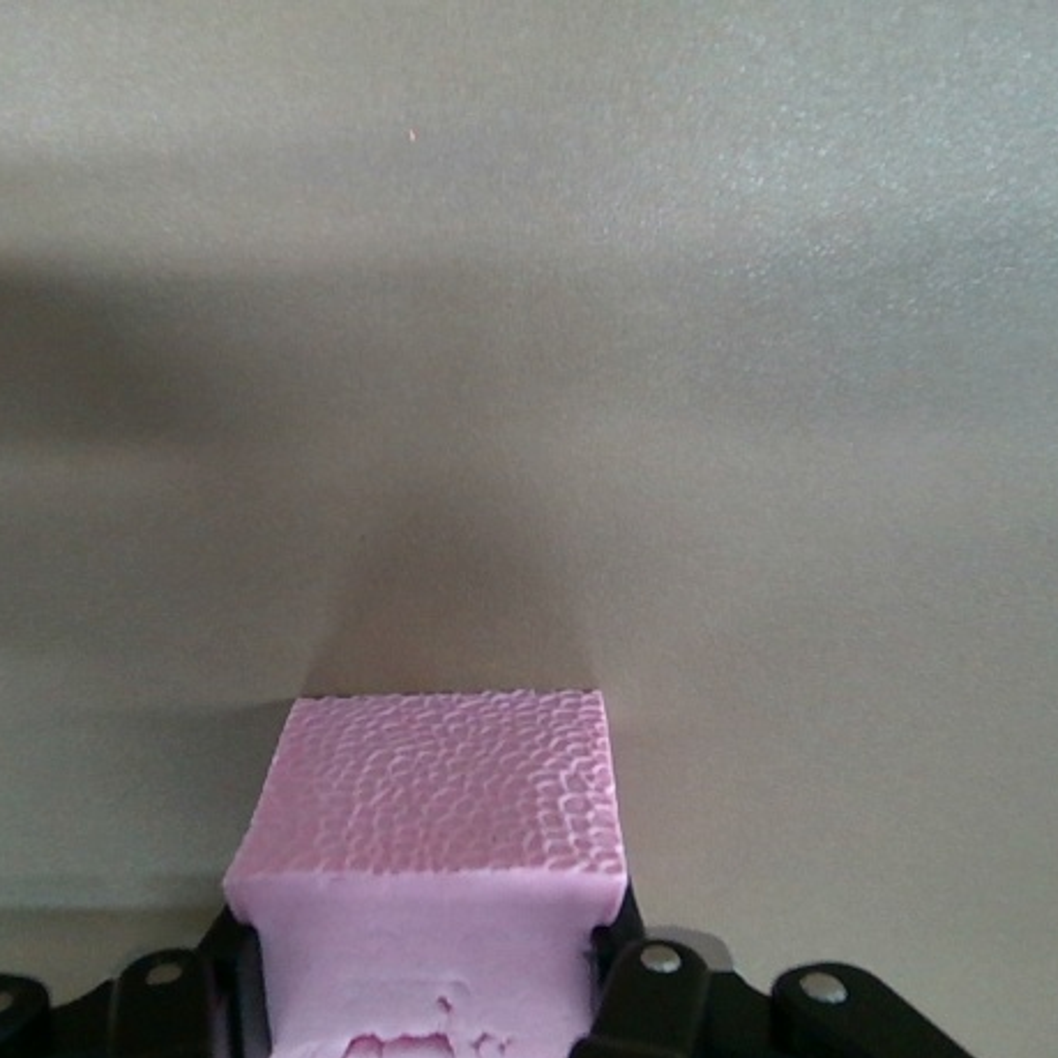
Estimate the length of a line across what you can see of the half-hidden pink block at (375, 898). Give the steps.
Real span ≈ 5.6 cm
Edge pixels: (227, 898), (621, 898)
Span in the image = 621 − 227 = 394 px
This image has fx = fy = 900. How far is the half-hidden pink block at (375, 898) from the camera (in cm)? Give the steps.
Depth = focal length × real span / span in the image = 900 × 5.6 / 394 = 12.8 cm
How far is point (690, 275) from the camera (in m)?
0.151
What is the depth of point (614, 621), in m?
0.171
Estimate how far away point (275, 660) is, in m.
0.175
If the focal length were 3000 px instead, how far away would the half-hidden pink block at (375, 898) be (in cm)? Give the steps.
Depth = focal length × real span / span in the image = 3000 × 5.6 / 394 = 42.6 cm
